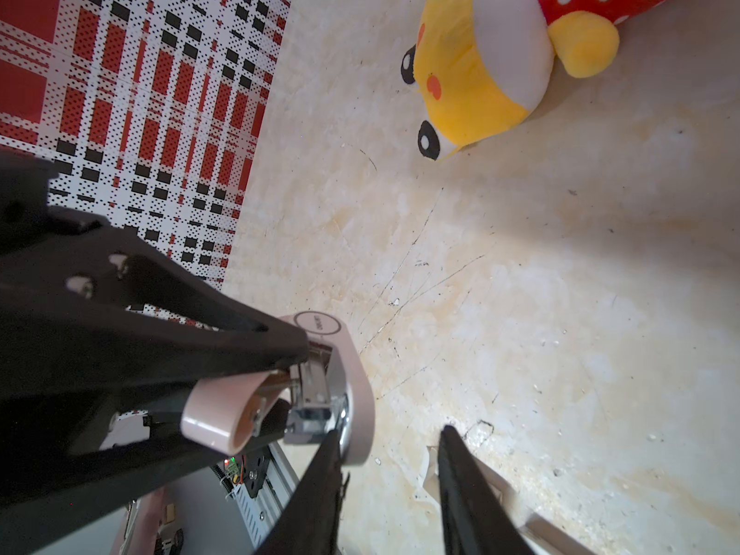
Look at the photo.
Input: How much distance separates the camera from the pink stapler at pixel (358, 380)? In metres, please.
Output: 0.115 metres
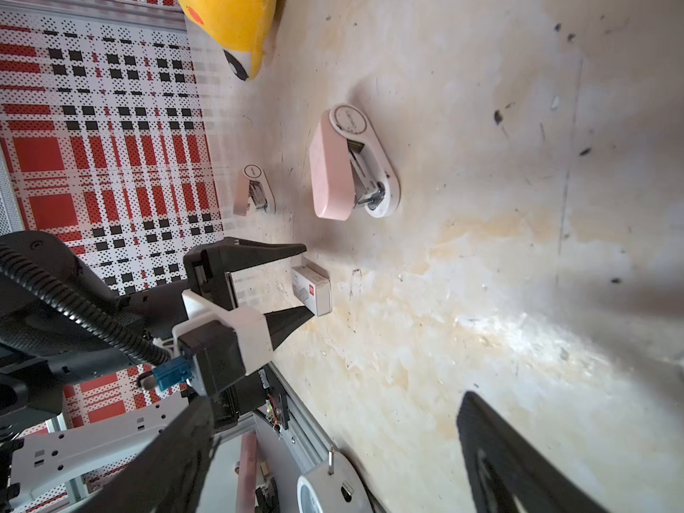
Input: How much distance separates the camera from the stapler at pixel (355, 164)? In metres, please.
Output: 0.164 metres
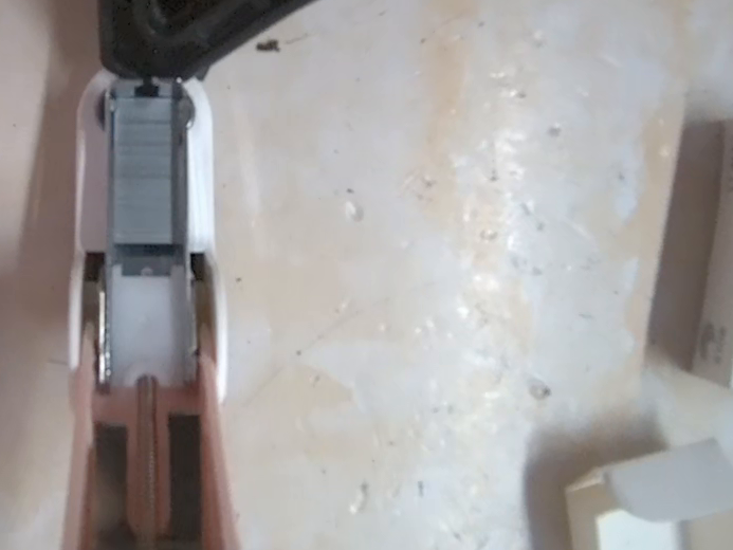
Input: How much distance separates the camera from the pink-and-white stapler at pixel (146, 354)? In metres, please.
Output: 0.118 metres
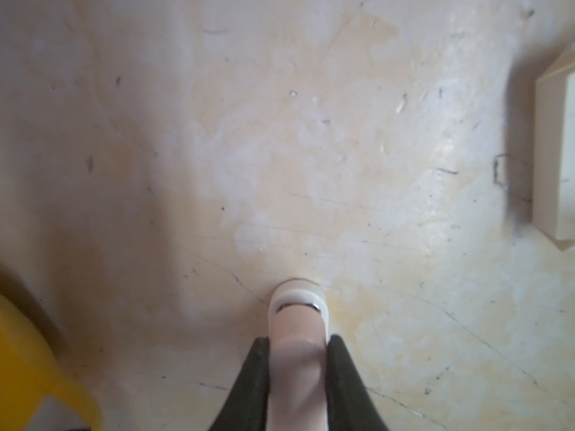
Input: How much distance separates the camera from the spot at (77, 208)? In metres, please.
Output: 0.109 metres
